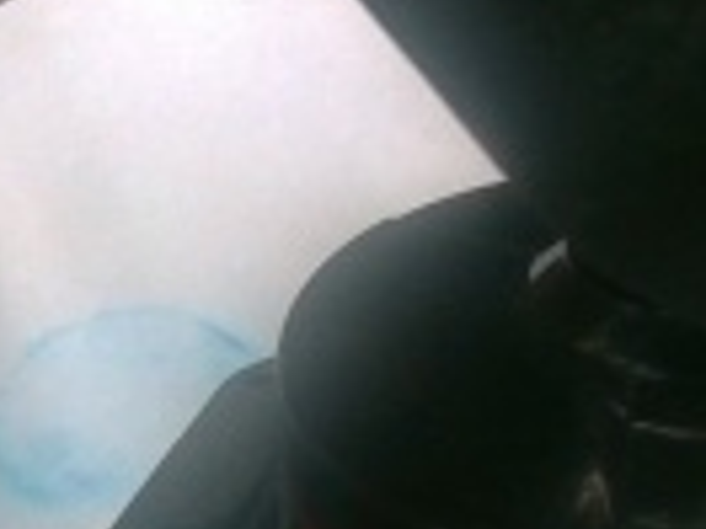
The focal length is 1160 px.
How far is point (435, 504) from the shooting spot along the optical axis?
0.232ft

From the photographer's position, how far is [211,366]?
0.21m

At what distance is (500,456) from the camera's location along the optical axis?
0.07m

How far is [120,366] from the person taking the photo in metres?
0.21

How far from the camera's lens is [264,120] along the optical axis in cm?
26.2

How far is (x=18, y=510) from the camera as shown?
7.40 inches

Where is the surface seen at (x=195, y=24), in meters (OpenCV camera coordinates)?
(-0.035, -0.055, 0.289)

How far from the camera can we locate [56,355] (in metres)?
0.21

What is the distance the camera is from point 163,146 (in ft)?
0.84

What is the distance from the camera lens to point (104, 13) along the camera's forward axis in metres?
0.29
